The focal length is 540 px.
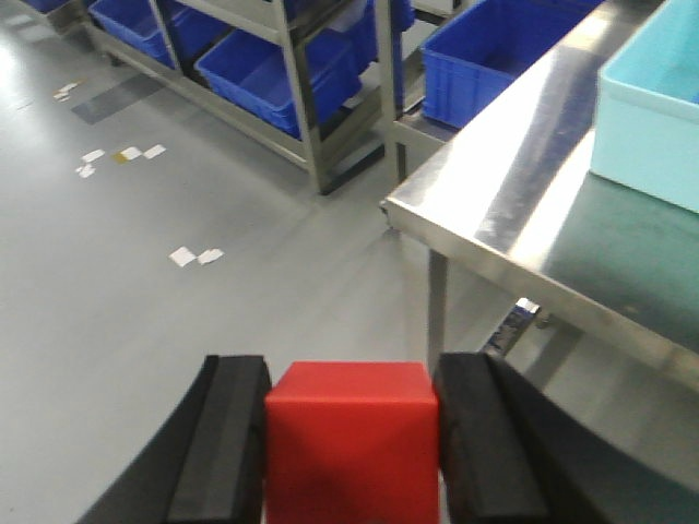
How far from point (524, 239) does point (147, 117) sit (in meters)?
1.746

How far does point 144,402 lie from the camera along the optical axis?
47.37 inches

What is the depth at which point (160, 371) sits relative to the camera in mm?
1251

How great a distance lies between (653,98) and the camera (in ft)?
1.262

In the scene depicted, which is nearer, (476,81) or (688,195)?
(688,195)

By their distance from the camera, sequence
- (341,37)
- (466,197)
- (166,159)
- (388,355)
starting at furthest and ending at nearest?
1. (166,159)
2. (341,37)
3. (388,355)
4. (466,197)

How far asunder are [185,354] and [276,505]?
1.241 meters

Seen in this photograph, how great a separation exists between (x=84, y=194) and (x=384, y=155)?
0.933m

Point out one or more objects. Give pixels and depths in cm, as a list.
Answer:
- red cube [352,436]: 10.4 cm

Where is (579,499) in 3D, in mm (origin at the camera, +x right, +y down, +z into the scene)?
(29, 32, 67)

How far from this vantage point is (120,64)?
2.164 meters

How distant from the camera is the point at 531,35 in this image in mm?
1244

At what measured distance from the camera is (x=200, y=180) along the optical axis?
1671 millimetres

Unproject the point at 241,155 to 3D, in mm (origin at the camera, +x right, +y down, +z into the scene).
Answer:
(-335, -284, 1728)

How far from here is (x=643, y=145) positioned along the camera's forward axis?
0.415m

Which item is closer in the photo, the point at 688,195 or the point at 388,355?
the point at 688,195

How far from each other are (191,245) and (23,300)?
44.7 centimetres

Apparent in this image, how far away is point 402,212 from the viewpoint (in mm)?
485
